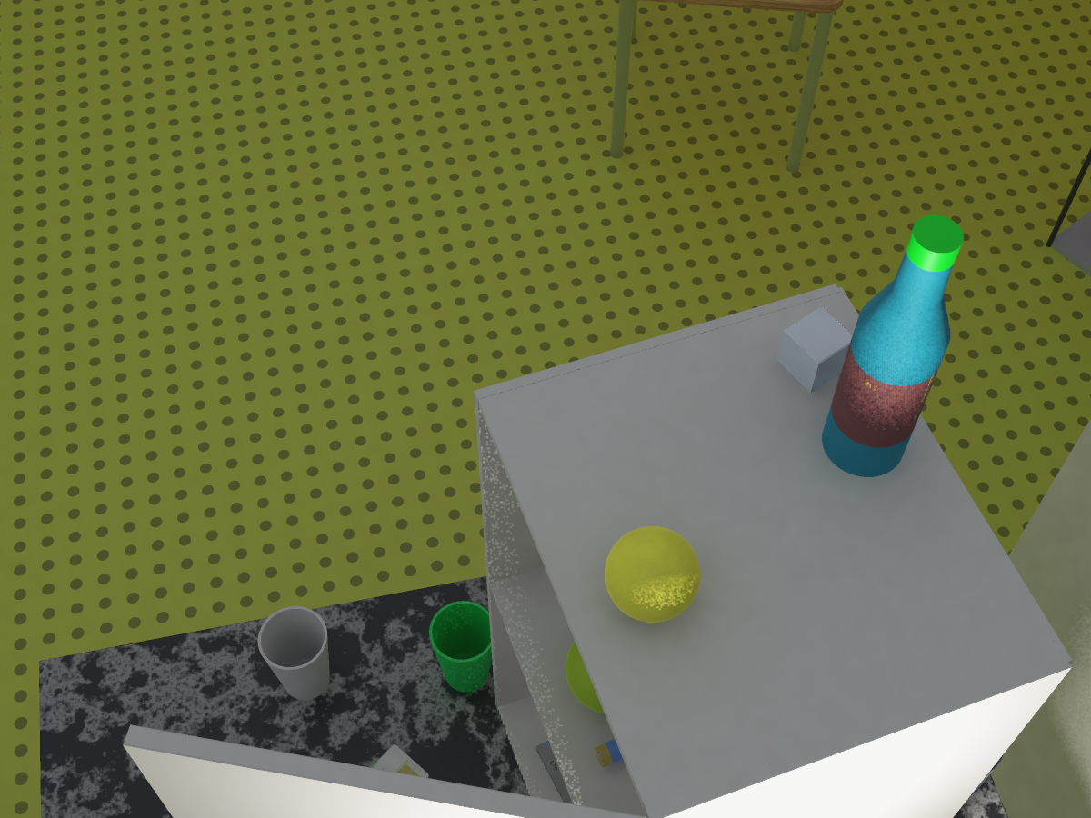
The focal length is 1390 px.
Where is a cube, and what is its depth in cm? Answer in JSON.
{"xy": [815, 349], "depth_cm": 102.0}
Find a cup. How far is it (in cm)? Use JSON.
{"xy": [462, 642], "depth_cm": 156.9}
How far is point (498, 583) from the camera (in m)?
1.29
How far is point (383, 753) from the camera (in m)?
1.52
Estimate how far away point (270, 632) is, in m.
1.50
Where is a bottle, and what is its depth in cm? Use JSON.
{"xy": [894, 356], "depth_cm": 88.8}
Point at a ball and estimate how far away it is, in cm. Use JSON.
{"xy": [652, 573], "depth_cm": 89.3}
